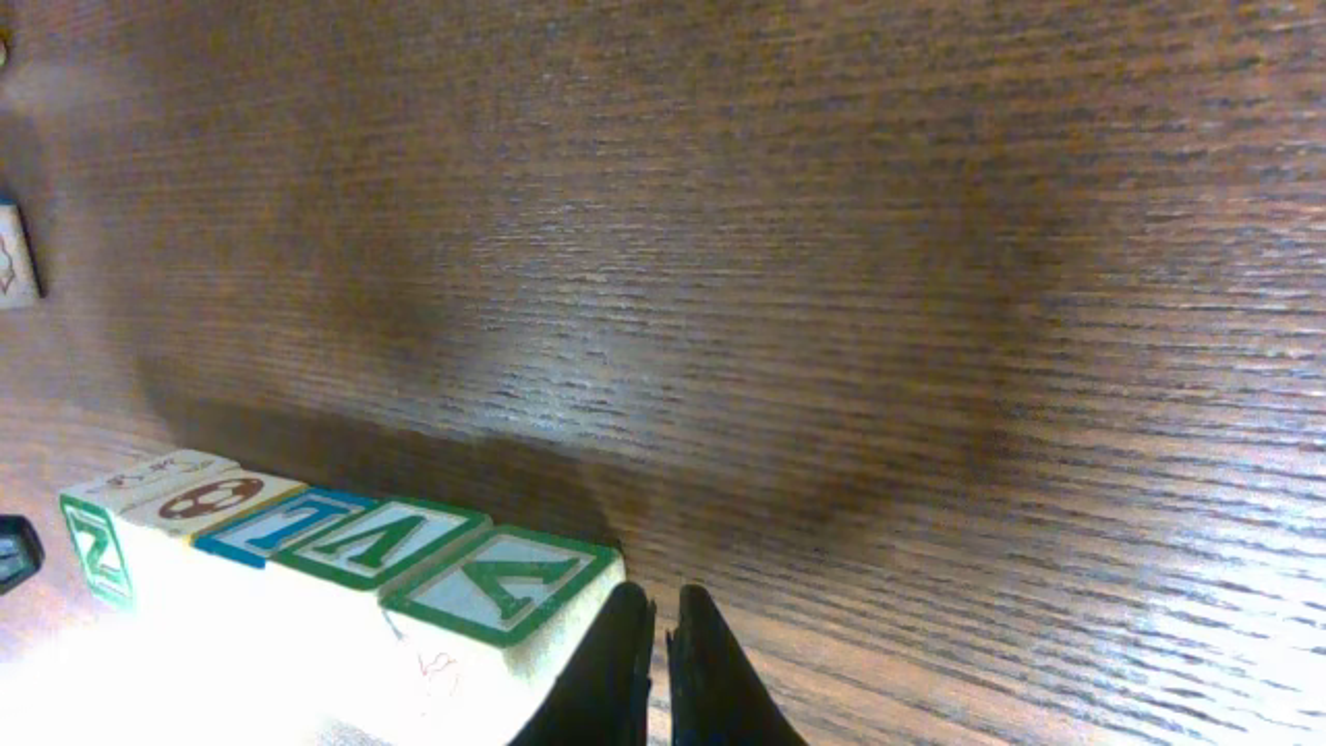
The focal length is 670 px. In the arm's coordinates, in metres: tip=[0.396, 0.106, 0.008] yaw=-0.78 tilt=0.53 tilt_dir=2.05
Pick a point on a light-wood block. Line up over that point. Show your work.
Light-wood block: pixel (489, 618)
Spot straight below the gripper: (704, 565)
Error right in the picture: about -0.023 m
Error up in the picture: about -0.003 m
Picture right, in the arm's axes = (cos(yaw), sin(yaw)) = (cos(-0.78), sin(-0.78)) = (0.711, -0.703)
Picture up, in the arm's axes = (-sin(yaw), cos(yaw)) = (0.703, 0.711)
Move = error right * picture right + error up * picture up = -0.023 * (0.711, -0.703) + (-0.003) * (0.703, 0.711) = (-0.018, 0.014) m
Target = tip + move = (0.396, 0.106) + (-0.018, 0.014) = (0.378, 0.120) m
Distance to move = sqrt((-0.018)^2 + 0.014^2) = 0.023 m
Lined up to begin with (within 0.02 m)? 0.023 >= 0.02, so no
